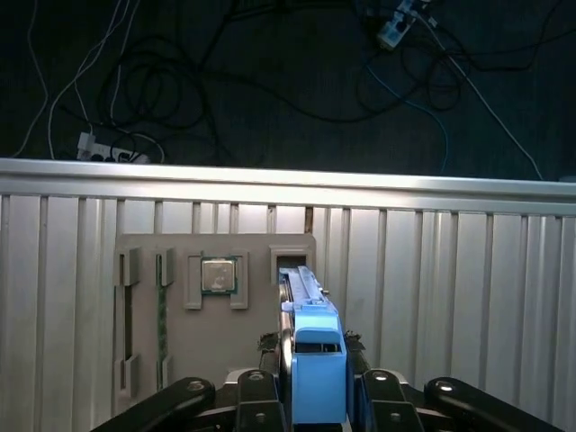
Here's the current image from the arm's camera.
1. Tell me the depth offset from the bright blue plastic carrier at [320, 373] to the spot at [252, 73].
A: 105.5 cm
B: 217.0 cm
A: 105.5 cm
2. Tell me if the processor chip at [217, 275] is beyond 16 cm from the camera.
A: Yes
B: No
A: Yes
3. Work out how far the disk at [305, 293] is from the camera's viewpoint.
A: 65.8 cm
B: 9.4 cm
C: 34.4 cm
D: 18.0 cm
D: 18.0 cm
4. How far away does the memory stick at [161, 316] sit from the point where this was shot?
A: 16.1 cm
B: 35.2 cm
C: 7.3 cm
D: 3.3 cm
B: 35.2 cm
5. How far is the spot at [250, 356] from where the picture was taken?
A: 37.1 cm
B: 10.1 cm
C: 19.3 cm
A: 37.1 cm
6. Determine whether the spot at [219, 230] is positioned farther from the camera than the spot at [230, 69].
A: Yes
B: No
B: No
